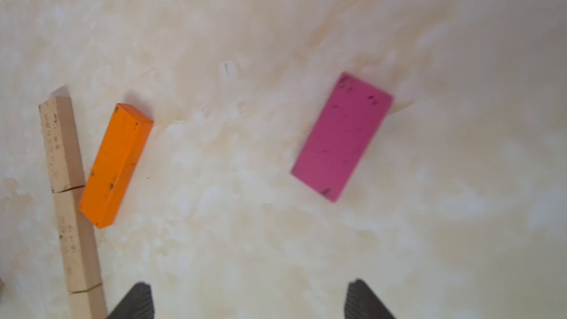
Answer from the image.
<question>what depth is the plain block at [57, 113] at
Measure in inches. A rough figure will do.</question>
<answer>Roughly 11 inches from the viewpoint.</answer>
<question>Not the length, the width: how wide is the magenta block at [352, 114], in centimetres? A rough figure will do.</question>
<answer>roughly 3 centimetres</answer>
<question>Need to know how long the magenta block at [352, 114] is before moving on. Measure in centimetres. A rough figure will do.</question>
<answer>Probably 6 centimetres.</answer>
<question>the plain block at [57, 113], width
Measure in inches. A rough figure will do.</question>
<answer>Somewhere near 1 inch.</answer>
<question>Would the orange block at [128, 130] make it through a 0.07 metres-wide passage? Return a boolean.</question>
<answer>true</answer>
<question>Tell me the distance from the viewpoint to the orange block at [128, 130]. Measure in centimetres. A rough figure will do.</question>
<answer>I'd say 23 centimetres.</answer>
